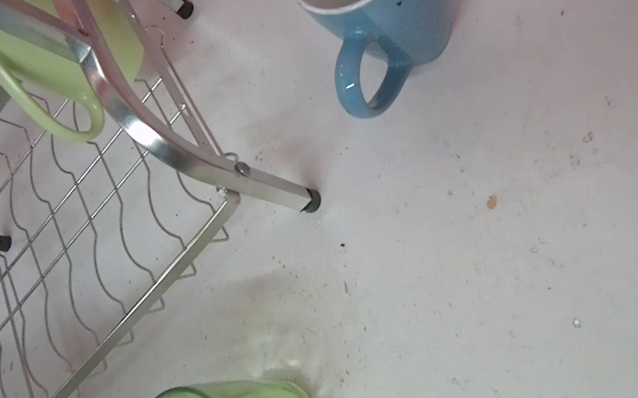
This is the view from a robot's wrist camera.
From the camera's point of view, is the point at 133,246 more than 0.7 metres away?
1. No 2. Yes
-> 1
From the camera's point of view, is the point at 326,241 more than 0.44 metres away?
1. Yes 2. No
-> 2
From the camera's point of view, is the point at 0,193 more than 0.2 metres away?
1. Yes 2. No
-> 1
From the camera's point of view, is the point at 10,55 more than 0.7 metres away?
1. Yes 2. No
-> 2
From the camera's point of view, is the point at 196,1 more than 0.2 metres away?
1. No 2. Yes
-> 2
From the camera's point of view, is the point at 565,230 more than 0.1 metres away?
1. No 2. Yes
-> 2
